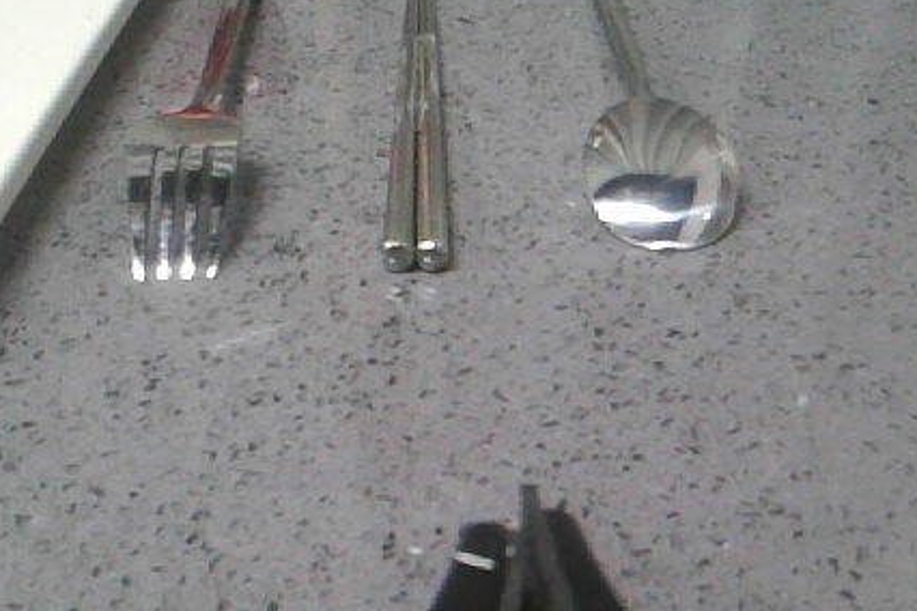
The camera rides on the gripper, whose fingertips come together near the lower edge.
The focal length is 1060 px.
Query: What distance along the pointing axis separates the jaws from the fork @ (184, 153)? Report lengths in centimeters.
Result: Approx. 13.9 centimeters
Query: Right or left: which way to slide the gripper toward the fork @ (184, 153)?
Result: Left
